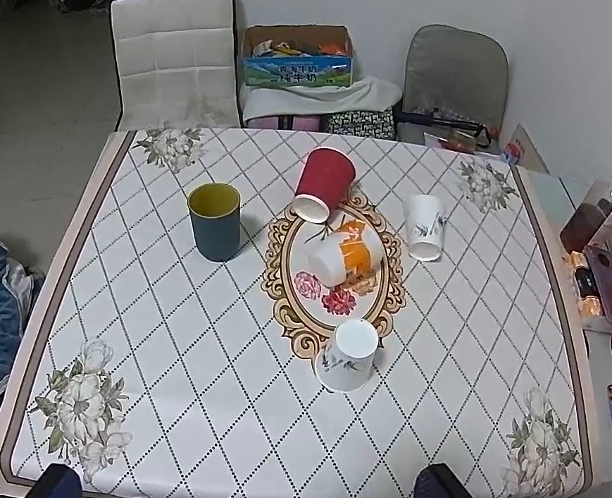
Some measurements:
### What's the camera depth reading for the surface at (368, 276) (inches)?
25.9 in.

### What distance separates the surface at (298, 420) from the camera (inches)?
19.9 in.

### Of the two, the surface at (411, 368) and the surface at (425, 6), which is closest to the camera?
The surface at (411, 368).

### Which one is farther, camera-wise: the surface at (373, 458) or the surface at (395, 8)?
The surface at (395, 8).

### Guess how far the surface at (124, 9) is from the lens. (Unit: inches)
45.8 in.

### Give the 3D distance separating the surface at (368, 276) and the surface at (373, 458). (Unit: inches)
10.8 in.

